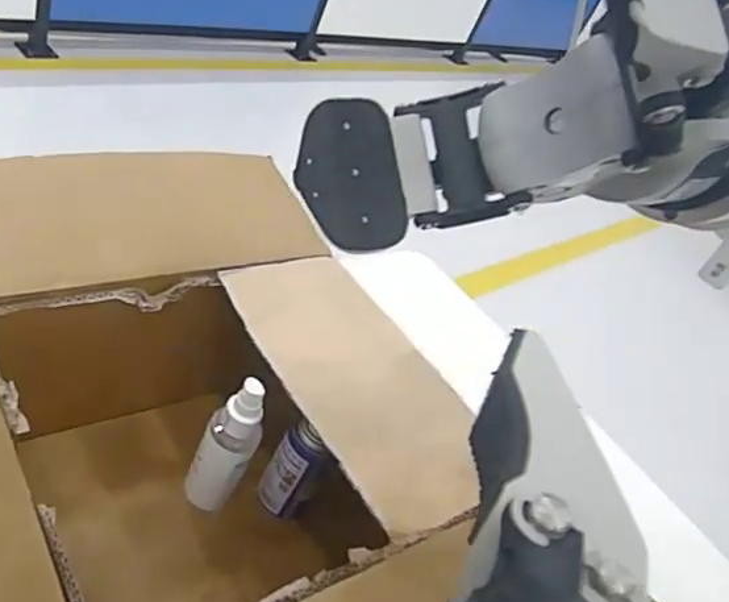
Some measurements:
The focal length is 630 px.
In the comparison between the surface at (15, 229) and the surface at (251, 125), the closer to the camera is the surface at (15, 229).
In this image, the depth of the surface at (249, 171) is roughly 55 cm.
The distance separating the surface at (15, 229) and the surface at (186, 82) is roughly 231 cm.
